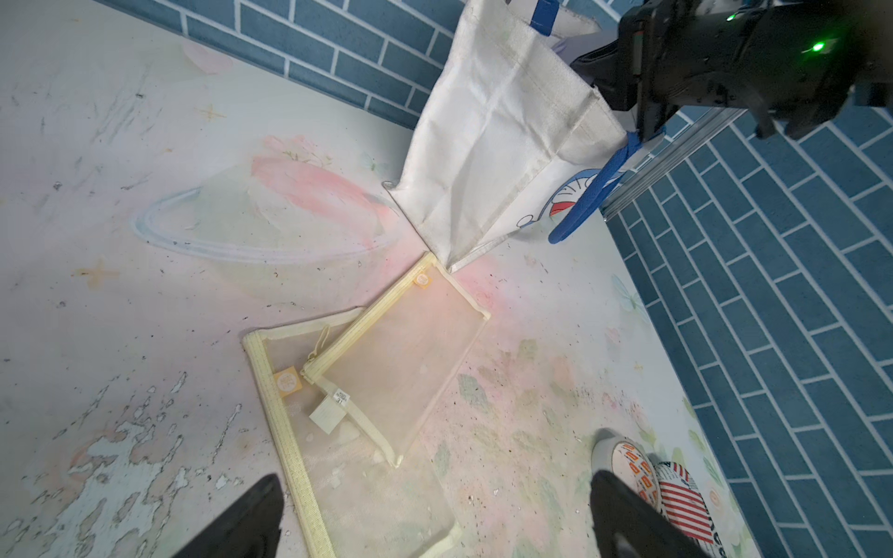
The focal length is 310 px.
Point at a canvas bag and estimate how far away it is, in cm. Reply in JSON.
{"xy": [519, 134], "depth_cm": 31.6}
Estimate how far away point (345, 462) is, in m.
0.27
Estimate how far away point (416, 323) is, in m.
0.36
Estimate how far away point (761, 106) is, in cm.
20.9
